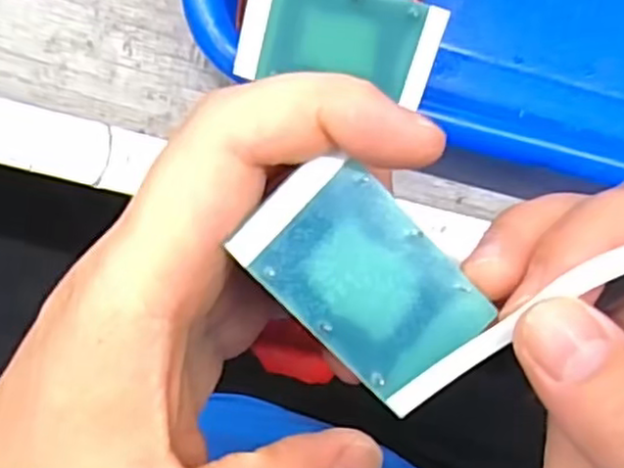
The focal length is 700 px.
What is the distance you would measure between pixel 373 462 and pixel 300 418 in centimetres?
19.0

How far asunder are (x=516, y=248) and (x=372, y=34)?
0.074m

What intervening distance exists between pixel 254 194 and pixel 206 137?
1.3cm

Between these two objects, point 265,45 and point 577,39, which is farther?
point 577,39

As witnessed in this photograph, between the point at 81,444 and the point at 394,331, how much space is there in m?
0.061

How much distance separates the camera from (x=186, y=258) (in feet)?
0.421

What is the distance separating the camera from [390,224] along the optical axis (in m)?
0.138

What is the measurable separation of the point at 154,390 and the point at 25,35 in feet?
0.500

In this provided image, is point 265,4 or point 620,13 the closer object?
point 265,4

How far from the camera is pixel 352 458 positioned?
128 millimetres

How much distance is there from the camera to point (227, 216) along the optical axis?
13.1cm

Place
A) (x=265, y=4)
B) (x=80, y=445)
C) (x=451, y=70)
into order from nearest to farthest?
(x=80, y=445) < (x=265, y=4) < (x=451, y=70)

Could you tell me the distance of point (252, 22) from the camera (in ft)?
0.595

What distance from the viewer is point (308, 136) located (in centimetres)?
12.8

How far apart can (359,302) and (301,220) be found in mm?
20

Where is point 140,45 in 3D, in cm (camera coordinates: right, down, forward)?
(-5.4, -5.9, 23.7)

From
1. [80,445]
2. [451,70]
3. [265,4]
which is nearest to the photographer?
[80,445]

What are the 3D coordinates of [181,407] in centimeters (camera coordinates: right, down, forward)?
(-2.4, 3.3, 13.4)

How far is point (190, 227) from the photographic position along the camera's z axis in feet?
0.417

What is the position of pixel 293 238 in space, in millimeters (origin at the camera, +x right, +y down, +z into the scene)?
(-3, 1, 135)

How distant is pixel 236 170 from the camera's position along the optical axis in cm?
12.8

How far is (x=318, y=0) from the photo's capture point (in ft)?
0.590

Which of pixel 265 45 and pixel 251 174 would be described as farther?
pixel 265 45
